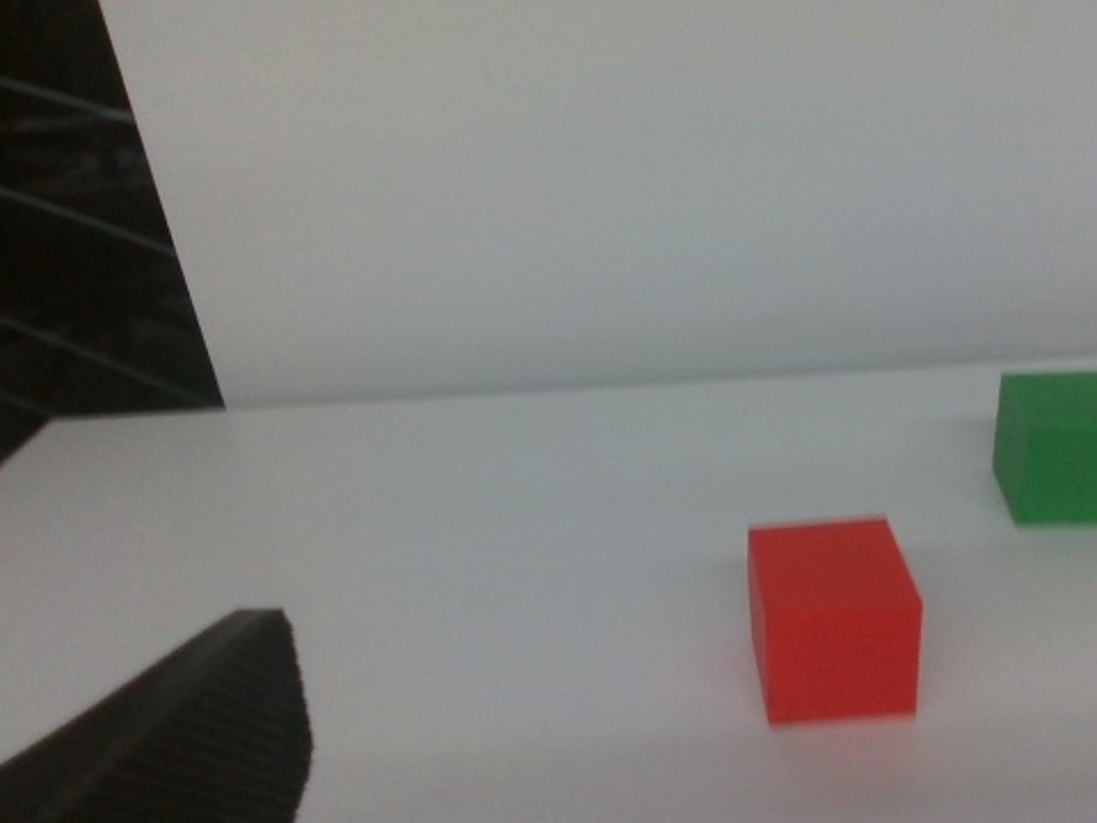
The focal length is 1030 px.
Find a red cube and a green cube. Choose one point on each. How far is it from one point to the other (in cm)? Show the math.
Red cube: pixel (833, 618), depth ≈ 33.3 cm
Green cube: pixel (1073, 446), depth ≈ 43.1 cm
Gap in the image plane ≈ 12.7 cm
Depth gap = 43.1 − 33.3 = 9.8 cm
Total distance = √(gap in the image plane² + depth gap²) = √(12.7² + 9.8²) = 16.0 cm
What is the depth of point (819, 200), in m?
0.589
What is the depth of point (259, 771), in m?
0.108
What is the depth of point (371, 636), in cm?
40.8
